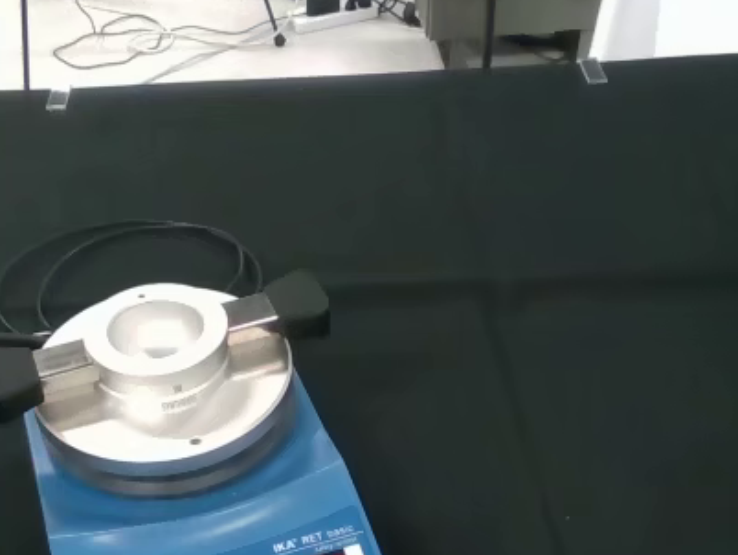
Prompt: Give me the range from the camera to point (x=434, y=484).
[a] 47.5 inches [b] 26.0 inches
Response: b

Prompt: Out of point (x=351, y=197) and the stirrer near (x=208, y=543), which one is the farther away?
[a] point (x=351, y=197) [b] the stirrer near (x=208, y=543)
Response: a

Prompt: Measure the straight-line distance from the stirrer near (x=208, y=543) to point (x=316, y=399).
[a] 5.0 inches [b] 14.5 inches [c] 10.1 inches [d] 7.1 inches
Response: d

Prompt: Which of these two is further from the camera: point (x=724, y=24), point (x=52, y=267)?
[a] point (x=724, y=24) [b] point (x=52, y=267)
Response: a

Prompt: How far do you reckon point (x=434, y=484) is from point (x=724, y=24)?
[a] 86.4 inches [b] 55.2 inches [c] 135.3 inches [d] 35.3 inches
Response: b

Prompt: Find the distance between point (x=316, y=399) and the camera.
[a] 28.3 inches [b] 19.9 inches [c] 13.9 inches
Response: a

